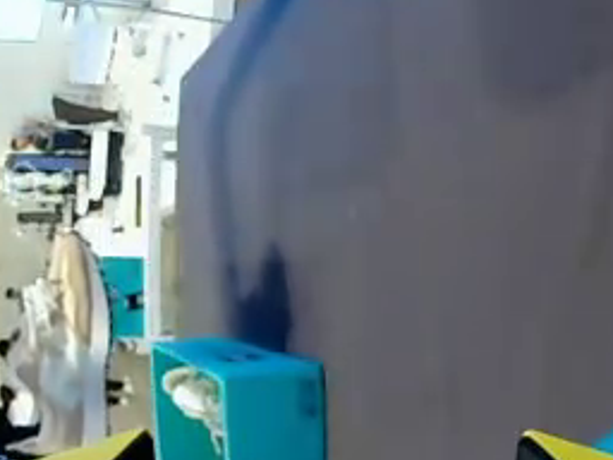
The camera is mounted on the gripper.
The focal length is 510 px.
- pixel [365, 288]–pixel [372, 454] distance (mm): 196
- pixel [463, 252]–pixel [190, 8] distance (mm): 3524
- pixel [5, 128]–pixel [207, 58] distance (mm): 6185
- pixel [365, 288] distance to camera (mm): 572
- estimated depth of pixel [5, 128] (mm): 5869
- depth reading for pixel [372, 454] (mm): 546
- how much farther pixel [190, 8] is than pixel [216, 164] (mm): 2401
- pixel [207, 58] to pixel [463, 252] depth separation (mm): 663
